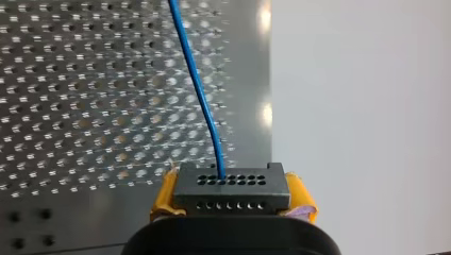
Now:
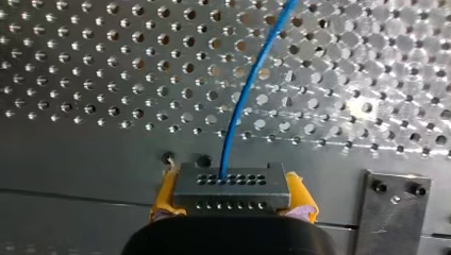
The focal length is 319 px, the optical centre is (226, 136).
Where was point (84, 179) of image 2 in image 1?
out of view
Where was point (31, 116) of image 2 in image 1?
out of view
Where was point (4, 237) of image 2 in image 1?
out of view
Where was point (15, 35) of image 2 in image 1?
out of view
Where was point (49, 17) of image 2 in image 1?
out of view
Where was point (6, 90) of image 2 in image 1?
out of view
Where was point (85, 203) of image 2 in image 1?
out of view
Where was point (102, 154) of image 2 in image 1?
out of view
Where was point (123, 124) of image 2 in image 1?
out of view
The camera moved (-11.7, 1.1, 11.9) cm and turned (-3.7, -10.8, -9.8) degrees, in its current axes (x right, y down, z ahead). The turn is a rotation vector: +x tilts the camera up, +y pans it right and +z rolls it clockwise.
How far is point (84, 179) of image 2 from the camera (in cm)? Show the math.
Match in image 1: out of view, so can't triangulate
Estimated depth ≈ 27.7 cm
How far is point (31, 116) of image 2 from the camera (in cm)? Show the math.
Match in image 1: out of view, so can't triangulate
Estimated depth ≈ 27.0 cm
